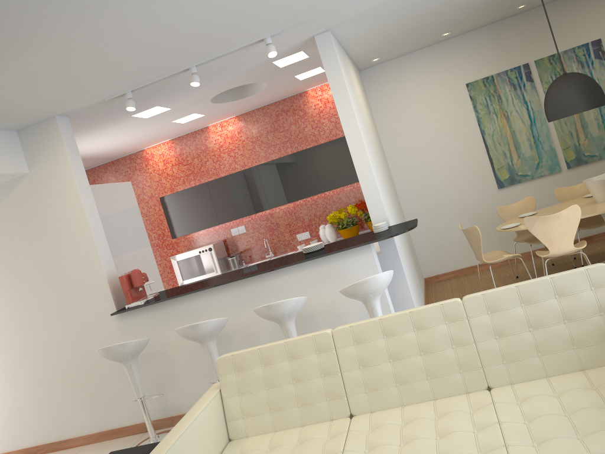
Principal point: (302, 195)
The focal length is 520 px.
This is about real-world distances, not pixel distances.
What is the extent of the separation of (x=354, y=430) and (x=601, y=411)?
1208mm

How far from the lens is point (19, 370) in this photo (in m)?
5.37

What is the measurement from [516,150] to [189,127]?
464 cm

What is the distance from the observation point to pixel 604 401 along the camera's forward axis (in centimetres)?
241

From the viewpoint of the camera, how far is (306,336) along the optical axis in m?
3.18

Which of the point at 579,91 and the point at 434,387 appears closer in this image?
the point at 434,387

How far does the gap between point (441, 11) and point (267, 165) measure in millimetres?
3128

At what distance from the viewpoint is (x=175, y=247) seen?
327 inches

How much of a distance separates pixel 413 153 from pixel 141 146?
4094 mm

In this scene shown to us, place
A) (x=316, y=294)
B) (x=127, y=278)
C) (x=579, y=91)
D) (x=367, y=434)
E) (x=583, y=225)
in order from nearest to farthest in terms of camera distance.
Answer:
1. (x=367, y=434)
2. (x=316, y=294)
3. (x=127, y=278)
4. (x=579, y=91)
5. (x=583, y=225)

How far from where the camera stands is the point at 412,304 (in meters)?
5.05

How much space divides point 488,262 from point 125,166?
18.7ft

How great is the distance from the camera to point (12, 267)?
17.4ft

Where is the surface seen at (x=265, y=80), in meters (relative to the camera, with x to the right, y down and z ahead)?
(-0.45, -1.39, 6.31)

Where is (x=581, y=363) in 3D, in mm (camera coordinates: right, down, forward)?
(1449, 869, 2721)

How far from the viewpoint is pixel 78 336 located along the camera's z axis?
518 cm

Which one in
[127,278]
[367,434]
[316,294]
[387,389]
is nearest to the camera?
[367,434]

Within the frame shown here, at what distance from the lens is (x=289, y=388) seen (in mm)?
3148

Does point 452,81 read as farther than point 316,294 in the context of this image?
Yes

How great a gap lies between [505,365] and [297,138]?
5330 millimetres

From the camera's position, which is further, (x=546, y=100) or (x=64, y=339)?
(x=546, y=100)

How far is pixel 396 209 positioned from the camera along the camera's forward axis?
20.8ft

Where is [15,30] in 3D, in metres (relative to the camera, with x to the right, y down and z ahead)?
(-1.71, -0.99, 3.11)
